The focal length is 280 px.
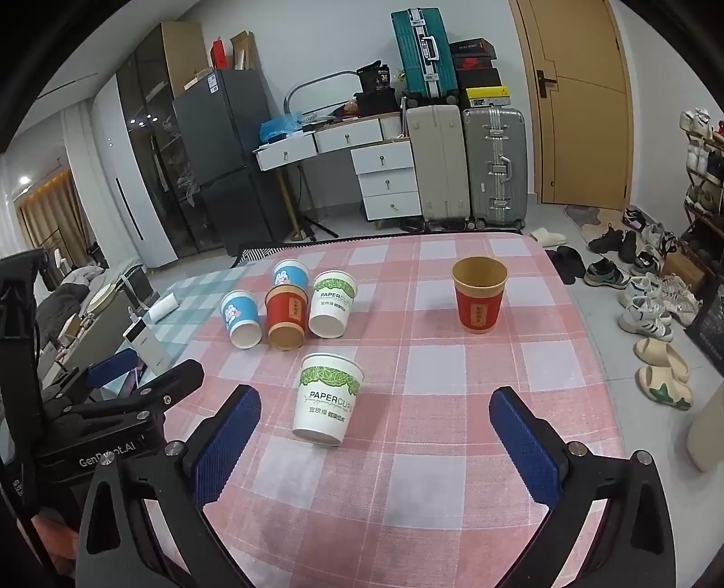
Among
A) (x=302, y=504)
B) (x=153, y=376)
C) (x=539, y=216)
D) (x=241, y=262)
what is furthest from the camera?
(x=241, y=262)

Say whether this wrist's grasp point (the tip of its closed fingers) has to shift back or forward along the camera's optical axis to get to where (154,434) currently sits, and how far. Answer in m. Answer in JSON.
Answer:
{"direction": "back", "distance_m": 0.038}

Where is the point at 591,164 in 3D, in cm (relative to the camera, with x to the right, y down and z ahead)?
(172.1, -118.2, 145.0)

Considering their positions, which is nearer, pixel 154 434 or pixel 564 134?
pixel 154 434

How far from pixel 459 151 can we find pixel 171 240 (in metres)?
2.66

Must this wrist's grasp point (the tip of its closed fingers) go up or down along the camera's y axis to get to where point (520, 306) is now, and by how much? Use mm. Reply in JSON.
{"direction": "up", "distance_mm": 47}

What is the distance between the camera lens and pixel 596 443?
0.653 ft

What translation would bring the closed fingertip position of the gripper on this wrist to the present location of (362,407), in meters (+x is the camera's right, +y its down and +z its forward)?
(-0.014, 0.074, 0.183)

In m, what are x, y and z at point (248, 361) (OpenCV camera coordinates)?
(-0.203, 0.077, 0.414)

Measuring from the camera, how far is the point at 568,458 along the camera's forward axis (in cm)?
6.0

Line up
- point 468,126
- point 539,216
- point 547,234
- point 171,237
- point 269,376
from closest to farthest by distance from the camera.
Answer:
1. point 269,376
2. point 468,126
3. point 547,234
4. point 539,216
5. point 171,237

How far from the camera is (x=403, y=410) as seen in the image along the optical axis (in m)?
0.30

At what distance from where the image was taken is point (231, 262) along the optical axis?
2.00 metres

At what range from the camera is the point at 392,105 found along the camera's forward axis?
1277mm

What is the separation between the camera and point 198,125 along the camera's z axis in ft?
4.38

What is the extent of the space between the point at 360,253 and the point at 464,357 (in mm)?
363

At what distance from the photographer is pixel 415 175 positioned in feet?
4.86

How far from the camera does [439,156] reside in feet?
4.46

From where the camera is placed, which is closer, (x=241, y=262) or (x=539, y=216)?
(x=539, y=216)

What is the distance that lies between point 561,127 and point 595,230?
2.736 feet

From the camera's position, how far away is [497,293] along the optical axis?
0.32 m

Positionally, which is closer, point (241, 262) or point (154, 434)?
point (154, 434)

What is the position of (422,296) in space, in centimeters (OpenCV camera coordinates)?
(8.0, -2.7, 45.1)

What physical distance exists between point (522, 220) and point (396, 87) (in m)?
1.11

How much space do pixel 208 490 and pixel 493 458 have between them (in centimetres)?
25.6

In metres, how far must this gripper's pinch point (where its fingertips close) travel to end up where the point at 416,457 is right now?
0.17

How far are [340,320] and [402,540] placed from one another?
0.29 m
